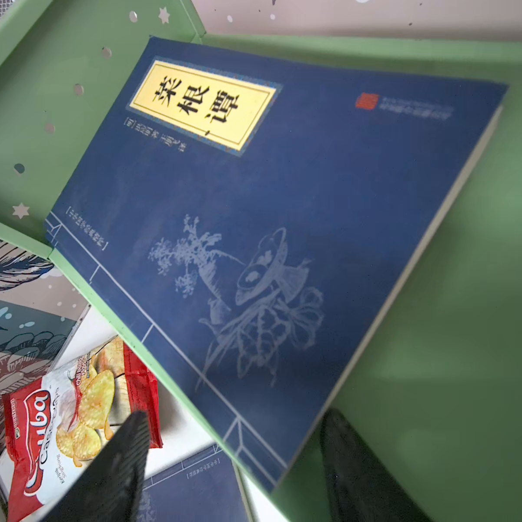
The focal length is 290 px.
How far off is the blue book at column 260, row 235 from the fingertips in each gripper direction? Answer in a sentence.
The end effector reaches the blue book at column 260, row 235 with its fingertips after moving 0.009 m right, 0.046 m up and 0.040 m forward.
